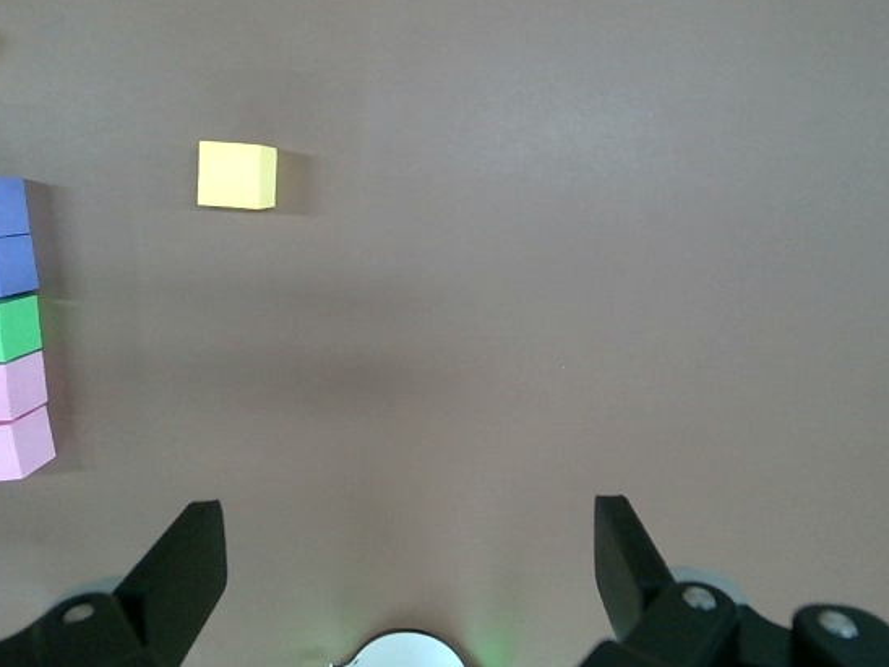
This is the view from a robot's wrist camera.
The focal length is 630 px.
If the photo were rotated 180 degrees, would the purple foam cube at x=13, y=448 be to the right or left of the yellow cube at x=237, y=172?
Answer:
right
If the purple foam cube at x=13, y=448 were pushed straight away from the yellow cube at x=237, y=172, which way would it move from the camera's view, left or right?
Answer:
left
